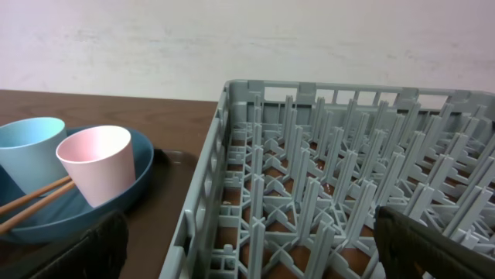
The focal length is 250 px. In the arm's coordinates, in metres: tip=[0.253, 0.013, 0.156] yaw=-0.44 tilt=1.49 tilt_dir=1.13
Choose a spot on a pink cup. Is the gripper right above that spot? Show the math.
Pink cup: pixel (104, 167)
Where the gripper would land: below the picture
Gap right in the picture ≈ -0.148 m
Gap up in the picture ≈ 0.147 m
Picture right, in the arm's axes = (cos(yaw), sin(yaw)) = (cos(-0.44), sin(-0.44)) = (0.905, -0.426)
Picture up, in the arm's axes = (-sin(yaw), cos(yaw)) = (0.426, 0.905)
Move = gap right × picture right + gap up × picture up = -0.148 × (0.905, -0.426) + 0.147 × (0.426, 0.905) = (-0.071, 0.196) m
Goal = tip + move = (0.253, 0.013) + (-0.071, 0.196) = (0.182, 0.209) m
Distance to move = √((-0.071)² + 0.196²) = 0.208 m
Lined up (within 0.02 m)? 0.208 ≥ 0.02, so no
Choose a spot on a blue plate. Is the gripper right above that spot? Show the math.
Blue plate: pixel (42, 229)
Where the gripper would land: below the picture
Gap right in the picture ≈ -0.190 m
Gap up in the picture ≈ 0.095 m
Picture right, in the arm's axes = (cos(yaw), sin(yaw)) = (cos(-0.44), sin(-0.44)) = (0.905, -0.426)
Picture up, in the arm's axes = (-sin(yaw), cos(yaw)) = (0.426, 0.905)
Move = gap right × picture right + gap up × picture up = -0.190 × (0.905, -0.426) + 0.095 × (0.426, 0.905) = (-0.131, 0.167) m
Goal = tip + move = (0.253, 0.013) + (-0.131, 0.167) = (0.122, 0.180) m
Distance to move = √((-0.131)² + 0.167²) = 0.212 m
Lined up (within 0.02 m)? 0.212 ≥ 0.02, so no
